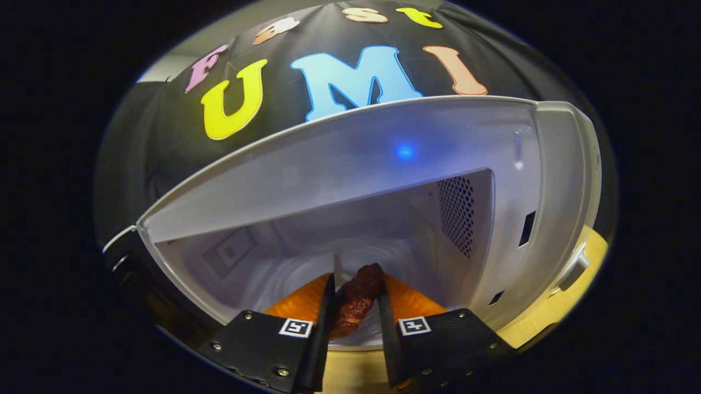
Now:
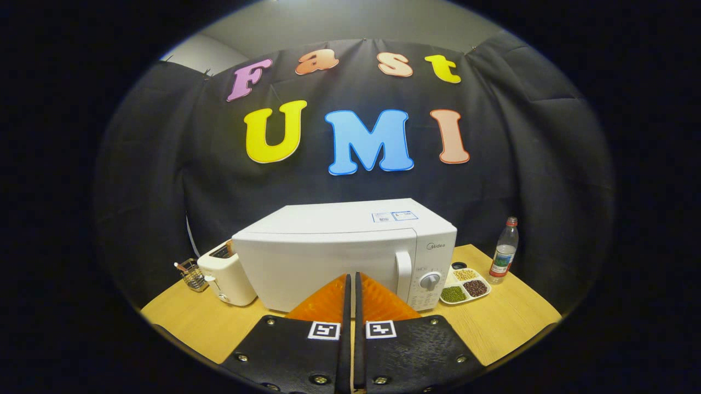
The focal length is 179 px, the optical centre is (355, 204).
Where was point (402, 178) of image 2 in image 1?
[414, 117]
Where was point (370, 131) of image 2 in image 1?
[354, 67]
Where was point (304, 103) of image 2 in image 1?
[264, 61]
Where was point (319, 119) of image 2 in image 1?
[285, 71]
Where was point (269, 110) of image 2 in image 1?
[226, 82]
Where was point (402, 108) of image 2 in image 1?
[387, 44]
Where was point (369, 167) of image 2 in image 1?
[363, 106]
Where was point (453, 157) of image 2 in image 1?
[468, 89]
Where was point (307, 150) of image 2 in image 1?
[274, 107]
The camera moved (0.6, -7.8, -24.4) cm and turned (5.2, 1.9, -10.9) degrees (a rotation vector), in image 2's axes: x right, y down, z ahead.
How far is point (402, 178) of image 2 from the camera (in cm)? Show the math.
Same point in image 1: (414, 117)
Lens distortion: too large to triangulate
Depth by eye ~ 67.8 cm
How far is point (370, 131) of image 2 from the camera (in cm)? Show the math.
Same point in image 1: (354, 67)
Lens distortion: too large to triangulate
Depth by eye ~ 65.2 cm
